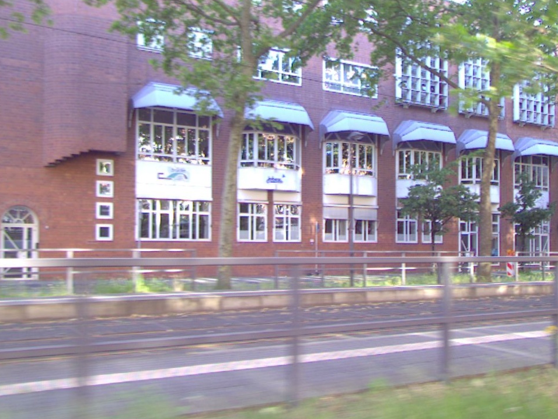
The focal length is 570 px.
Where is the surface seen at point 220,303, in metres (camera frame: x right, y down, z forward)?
(-1.30, 2.03, 12.85)

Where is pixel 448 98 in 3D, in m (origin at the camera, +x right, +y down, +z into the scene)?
(2.04, -1.27, 6.93)

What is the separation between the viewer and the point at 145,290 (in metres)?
12.7

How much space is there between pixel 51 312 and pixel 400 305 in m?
7.51

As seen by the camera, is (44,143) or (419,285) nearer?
(419,285)

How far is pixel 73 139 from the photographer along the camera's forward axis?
86.9 ft

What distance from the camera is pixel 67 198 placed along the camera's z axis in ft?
89.4

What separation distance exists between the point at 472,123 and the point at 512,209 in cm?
692

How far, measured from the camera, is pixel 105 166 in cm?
2996

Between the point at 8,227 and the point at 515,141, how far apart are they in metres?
33.8

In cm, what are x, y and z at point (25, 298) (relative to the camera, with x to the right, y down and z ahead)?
(-481, 164, 1097)

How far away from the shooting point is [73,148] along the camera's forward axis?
26492mm

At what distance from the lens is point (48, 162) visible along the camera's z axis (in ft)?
88.3

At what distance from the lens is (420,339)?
21.1ft

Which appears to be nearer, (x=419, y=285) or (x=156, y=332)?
(x=156, y=332)

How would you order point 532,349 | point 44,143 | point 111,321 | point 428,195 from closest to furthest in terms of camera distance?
point 532,349
point 111,321
point 44,143
point 428,195

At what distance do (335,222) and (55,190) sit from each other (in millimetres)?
15731

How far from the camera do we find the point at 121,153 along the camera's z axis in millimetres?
28542

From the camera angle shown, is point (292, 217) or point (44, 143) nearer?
point (44, 143)

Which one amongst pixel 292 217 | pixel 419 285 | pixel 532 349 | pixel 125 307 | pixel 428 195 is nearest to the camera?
pixel 532 349

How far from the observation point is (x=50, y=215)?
88.1 ft

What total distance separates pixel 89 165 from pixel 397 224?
23.8 m

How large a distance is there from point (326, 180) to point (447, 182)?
6.91 m
